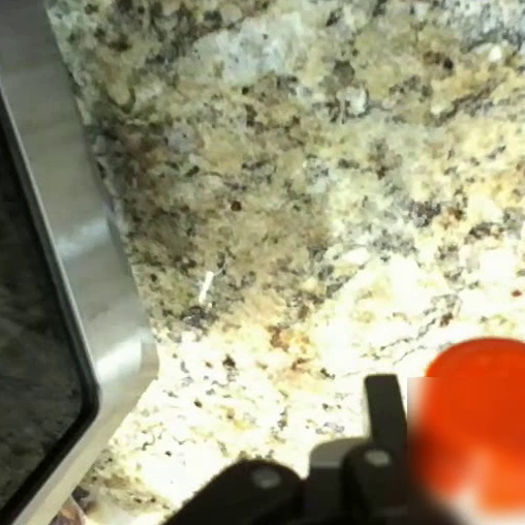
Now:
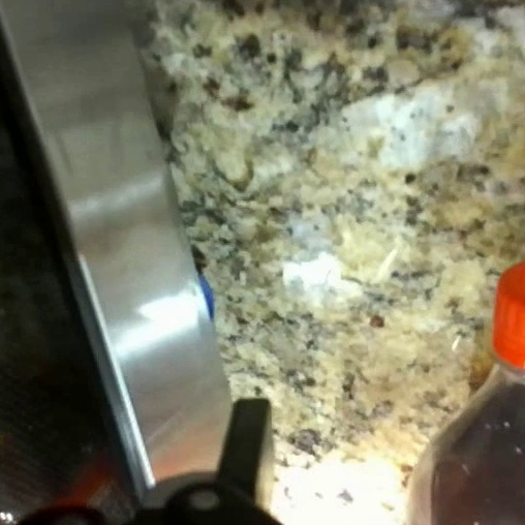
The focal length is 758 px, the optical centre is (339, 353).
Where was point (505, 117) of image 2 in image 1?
[302, 39]
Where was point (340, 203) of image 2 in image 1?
[199, 114]
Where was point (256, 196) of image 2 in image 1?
[139, 115]
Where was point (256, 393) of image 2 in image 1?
[152, 280]
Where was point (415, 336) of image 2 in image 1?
[265, 214]
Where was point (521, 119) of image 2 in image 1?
[312, 40]
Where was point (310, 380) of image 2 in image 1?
[192, 262]
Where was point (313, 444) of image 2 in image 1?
[200, 319]
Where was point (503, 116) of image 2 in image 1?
[301, 39]
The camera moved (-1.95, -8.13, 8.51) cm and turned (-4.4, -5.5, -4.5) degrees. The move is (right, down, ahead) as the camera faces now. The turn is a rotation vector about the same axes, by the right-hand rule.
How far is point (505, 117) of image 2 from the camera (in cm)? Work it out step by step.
In image 1: (302, 39)
Lens distortion: small
With the camera's turn undone = (302, 39) rotated by (4.4, 5.5, 4.5) degrees = (403, -31)
Shift in y = -31 - 117 = -148 px
Pixels from centre = -31 - 353 = -384 px
Depth = (focal length · move down - pixels from centre · move ahead) / shift = (758 · (-8.13) - (-384) · 8.51) / (-148) = (-6162.54 - (-3267.84)) / (-148) = -2894.7 / (-148) = 19.6 cm
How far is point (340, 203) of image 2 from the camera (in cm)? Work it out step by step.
In image 1: (199, 114)
Lens distortion: small
With the camera's turn undone = (199, 114) rotated by (4.4, 5.5, 4.5) degrees = (292, 44)
Shift in y = 44 - 203 = -159 px
Pixels from centre = 44 - 353 = -309 px
Depth = (focal length · move down - pixels from centre · move ahead) / shift = (758 · (-8.13) - (-309) · 8.51) / (-159) = (-6162.54 - (-2629.59)) / (-159) = -3532.95 / (-159) = 22.2 cm
